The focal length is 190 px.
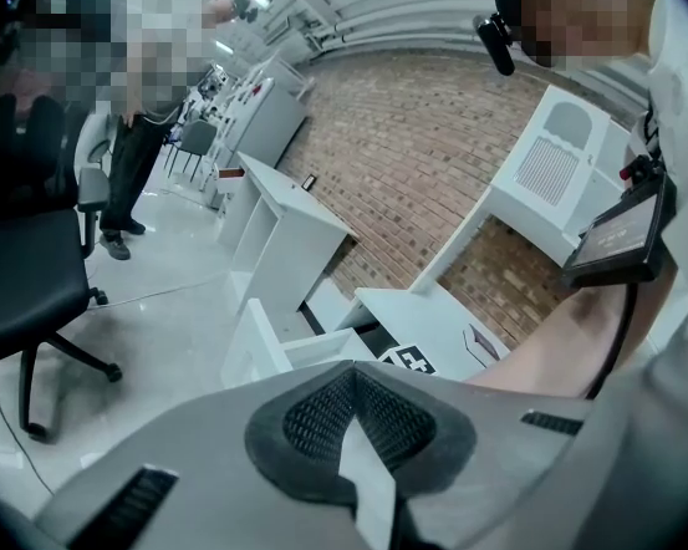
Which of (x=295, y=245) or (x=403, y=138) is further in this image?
(x=403, y=138)

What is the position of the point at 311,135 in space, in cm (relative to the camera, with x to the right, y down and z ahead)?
(-36.4, -150.7, 173.4)

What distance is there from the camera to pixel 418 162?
1.02 meters

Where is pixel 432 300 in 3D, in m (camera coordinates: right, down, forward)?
(0.424, 0.125, 0.846)

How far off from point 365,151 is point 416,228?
77.8 centimetres

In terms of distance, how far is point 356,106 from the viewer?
1.38 meters

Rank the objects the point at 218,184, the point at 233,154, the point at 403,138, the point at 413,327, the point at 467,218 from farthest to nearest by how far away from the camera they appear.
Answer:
1. the point at 233,154
2. the point at 218,184
3. the point at 403,138
4. the point at 467,218
5. the point at 413,327

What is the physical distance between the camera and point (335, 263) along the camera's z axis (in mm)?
1368

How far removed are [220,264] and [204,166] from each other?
7.391 ft

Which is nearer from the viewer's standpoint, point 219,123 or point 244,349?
point 244,349

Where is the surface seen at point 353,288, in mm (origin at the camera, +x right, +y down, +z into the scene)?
(66, 88, 1253)

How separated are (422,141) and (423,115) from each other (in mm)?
246

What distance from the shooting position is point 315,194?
1572 mm

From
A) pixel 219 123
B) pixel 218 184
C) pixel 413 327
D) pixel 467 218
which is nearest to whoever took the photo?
pixel 413 327

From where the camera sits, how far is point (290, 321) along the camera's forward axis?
128.2 cm

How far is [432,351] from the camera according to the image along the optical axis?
39.9cm

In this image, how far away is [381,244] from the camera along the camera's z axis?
3.777 feet

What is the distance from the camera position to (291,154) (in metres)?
1.91

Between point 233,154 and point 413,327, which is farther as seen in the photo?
point 233,154

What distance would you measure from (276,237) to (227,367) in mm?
691

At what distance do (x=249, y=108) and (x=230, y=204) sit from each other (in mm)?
1212

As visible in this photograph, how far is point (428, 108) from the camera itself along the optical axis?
0.97m

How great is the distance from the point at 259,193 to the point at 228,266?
645mm
